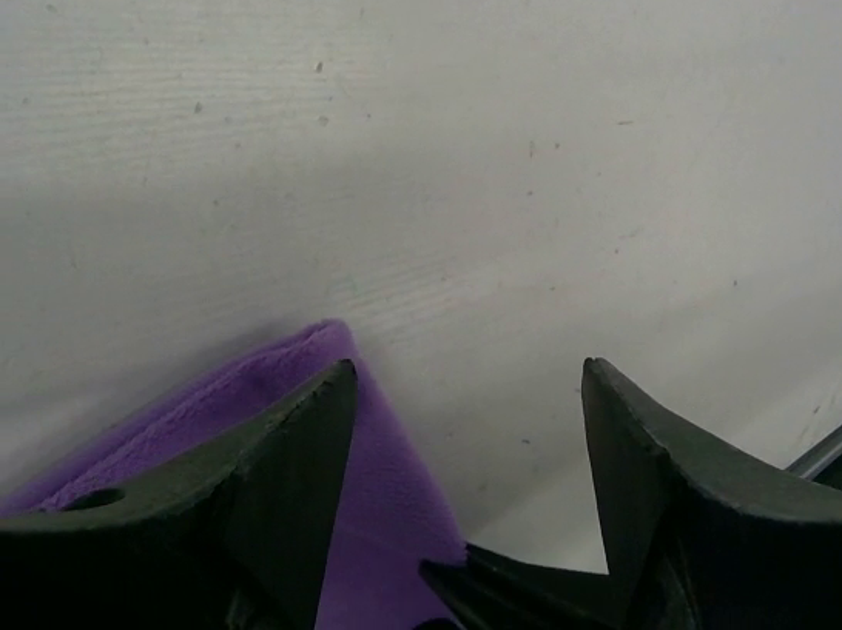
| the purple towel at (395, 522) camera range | 21.5 centimeters. |
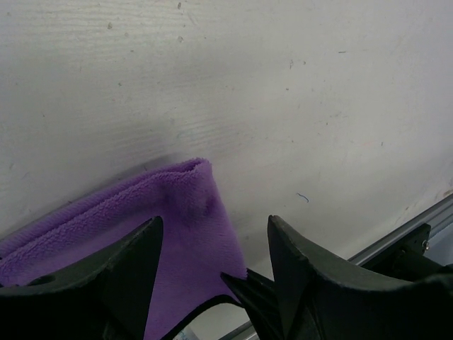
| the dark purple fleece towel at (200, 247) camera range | 20.3 centimeters. |
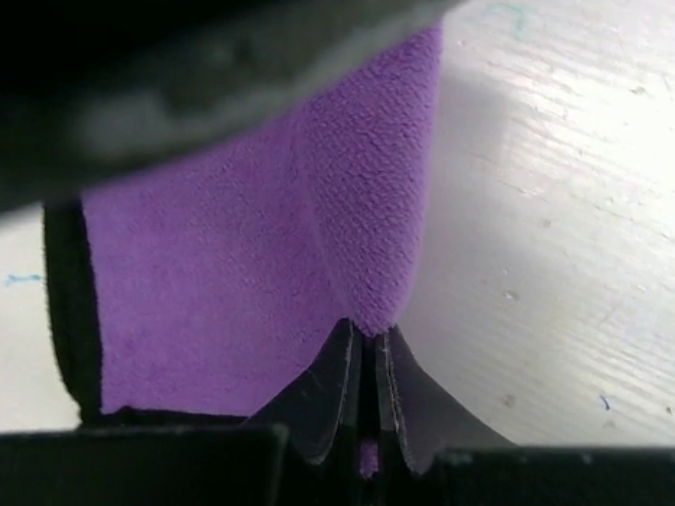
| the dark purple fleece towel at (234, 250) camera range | 18.4 centimeters. |
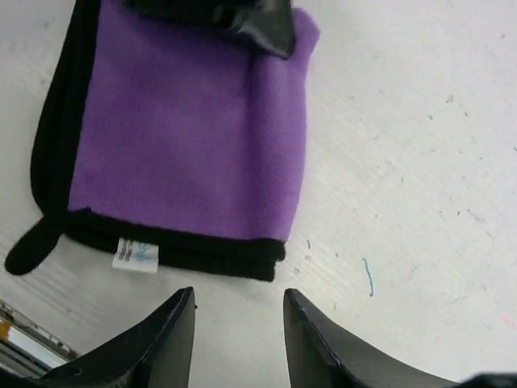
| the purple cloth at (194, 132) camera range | 21.4 centimeters. |
